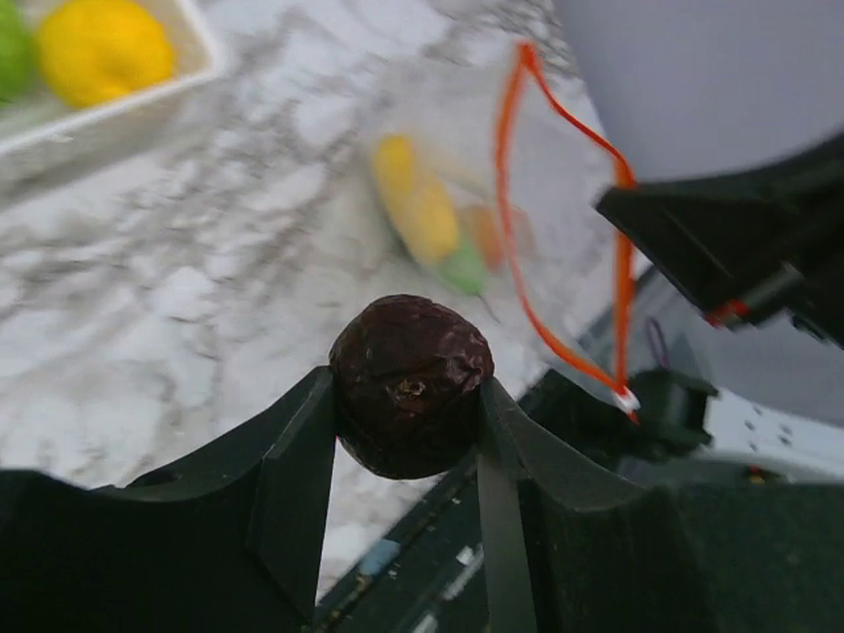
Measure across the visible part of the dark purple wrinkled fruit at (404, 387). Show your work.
Real span ≈ 4.8 cm
Opposite edges: (382, 475), (427, 300)
Span in pixels = sqrt((427 - 382)^2 + (475 - 300)^2) = 181 px
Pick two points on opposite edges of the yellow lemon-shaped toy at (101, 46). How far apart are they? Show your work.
Real span ≈ 7.1 cm
Opposite edges: (40, 67), (162, 26)
Span in pixels = sqrt((162 - 40)^2 + (67 - 26)^2) = 129 px
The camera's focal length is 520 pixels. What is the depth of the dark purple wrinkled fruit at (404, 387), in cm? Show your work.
Depth = focal length * real span / span in pixels = 520 * 4.8 / 181 = 13.8 cm
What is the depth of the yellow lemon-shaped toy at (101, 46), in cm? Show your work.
Depth = focal length * real span / span in pixels = 520 * 7.1 / 129 = 28.6 cm
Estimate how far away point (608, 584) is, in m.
0.05
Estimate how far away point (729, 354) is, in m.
0.78
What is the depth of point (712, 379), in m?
0.81
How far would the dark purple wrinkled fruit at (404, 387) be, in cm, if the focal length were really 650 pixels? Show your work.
Depth = focal length * real span / span in pixels = 650 * 4.8 / 181 = 17.2 cm
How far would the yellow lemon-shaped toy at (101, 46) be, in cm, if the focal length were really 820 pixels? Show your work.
Depth = focal length * real span / span in pixels = 820 * 7.1 / 129 = 45.1 cm
